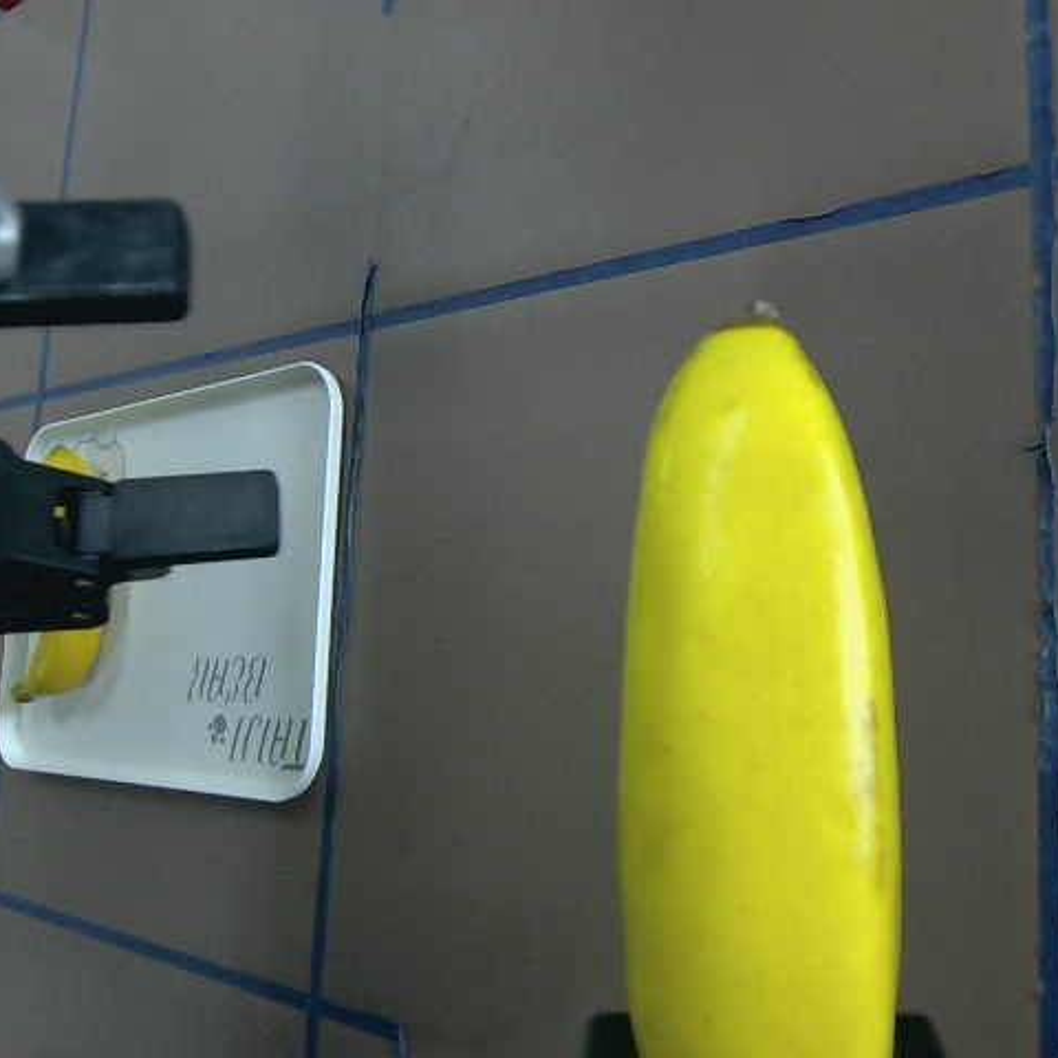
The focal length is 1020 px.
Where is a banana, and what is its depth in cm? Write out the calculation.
Pixel: (759, 754)
Edges: (624, 682), (891, 682)
Apparent size = 891 - 624 = 267 px
Real size ≈ 3.4 cm
Depth = focal length × real size / apparent size = 1020 × 3.4 / 267 = 13.0 cm
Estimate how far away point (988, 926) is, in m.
0.38
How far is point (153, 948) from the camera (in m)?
0.66
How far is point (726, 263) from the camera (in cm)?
48.5
